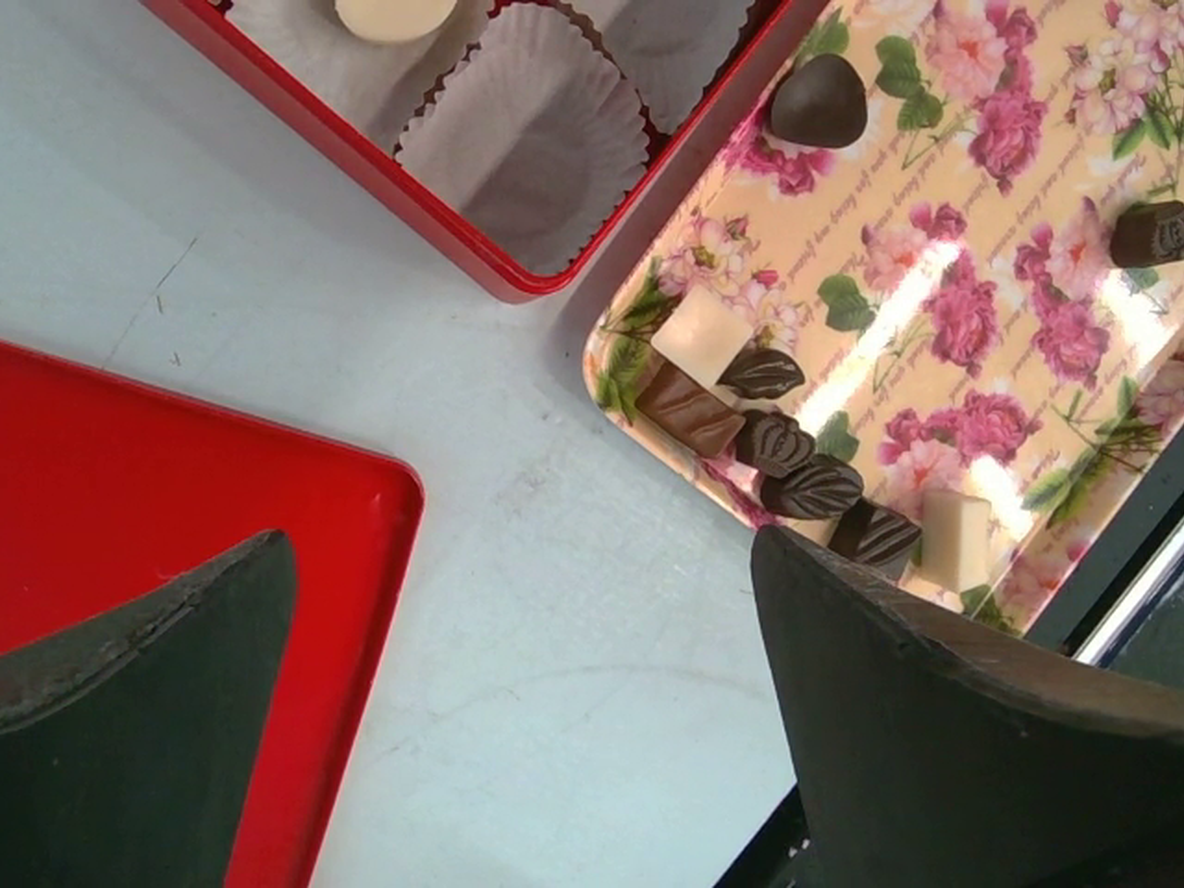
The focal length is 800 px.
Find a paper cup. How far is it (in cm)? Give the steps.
Position in the image: (522, 143)
Opposite edges: (456, 69), (619, 203)
Size in the image = √((619 − 456)² + (203 − 69)²) = 211 px
Physical size ≈ 7.0 cm
Distance = focal length × physical size ÷ size in the image = 800 × 7.0 ÷ 211 = 26.5 cm
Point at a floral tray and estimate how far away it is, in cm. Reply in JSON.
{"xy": [1012, 361], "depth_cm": 31.1}
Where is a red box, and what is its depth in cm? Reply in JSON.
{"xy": [424, 204], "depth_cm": 22.3}
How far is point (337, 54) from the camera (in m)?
0.264
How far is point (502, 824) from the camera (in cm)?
31.0
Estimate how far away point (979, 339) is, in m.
0.308
